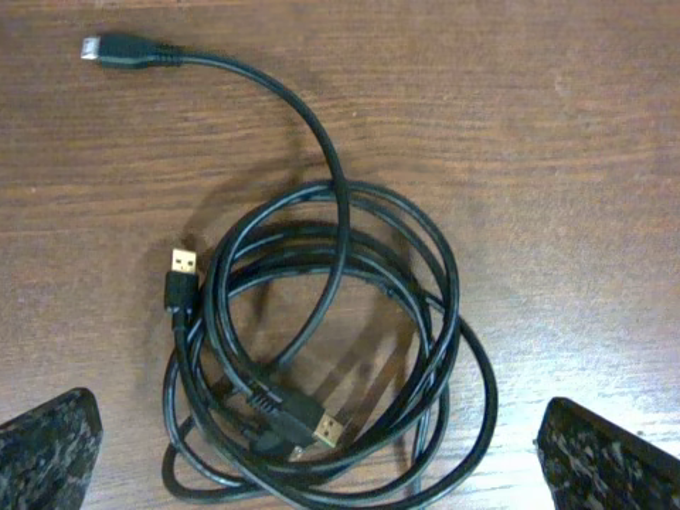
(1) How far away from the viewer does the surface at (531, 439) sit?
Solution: 26.0 centimeters
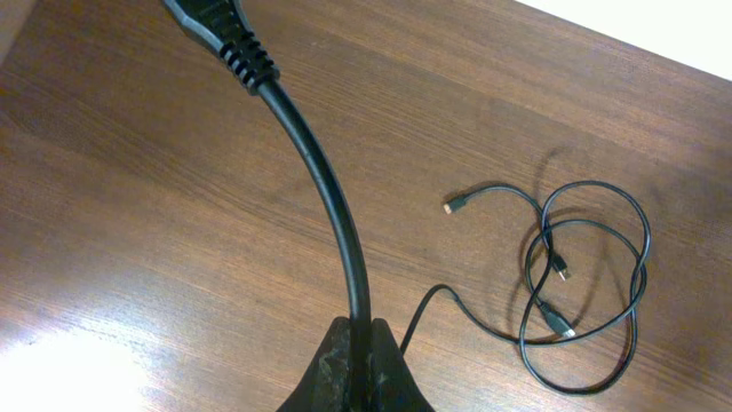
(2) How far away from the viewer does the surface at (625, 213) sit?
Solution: 48.9 centimeters
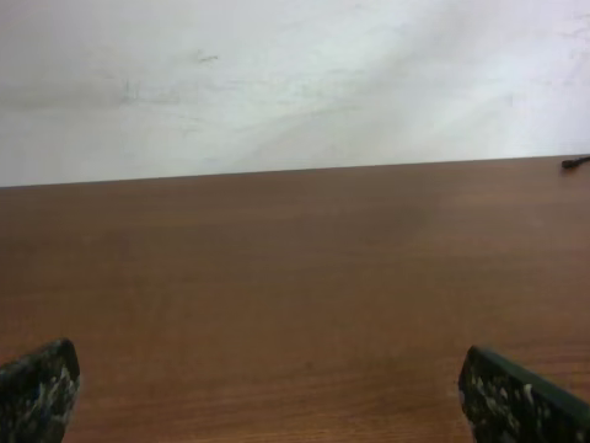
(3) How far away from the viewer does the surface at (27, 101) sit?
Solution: 53.6 centimeters
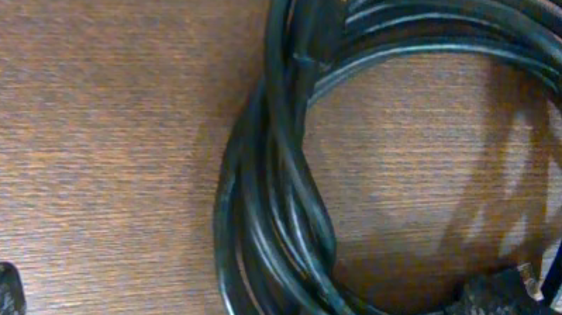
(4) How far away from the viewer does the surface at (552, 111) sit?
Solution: 16.5 centimeters
